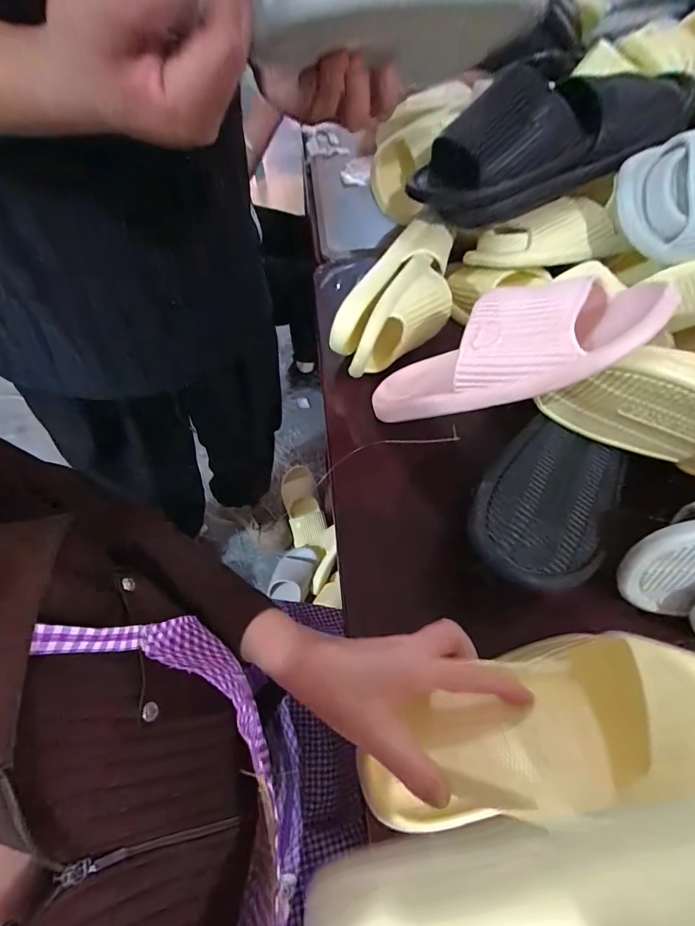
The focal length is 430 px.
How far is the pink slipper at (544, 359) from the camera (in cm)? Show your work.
Edges: (381, 382), (669, 321)
True span across the line of sight ≈ 25.7 cm
Apparent span = √((669 − 381)² + (382 − 321)²) = 294 px
Depth = focal length × true span / apparent span = 430 × 25.7 / 294 = 37.6 cm
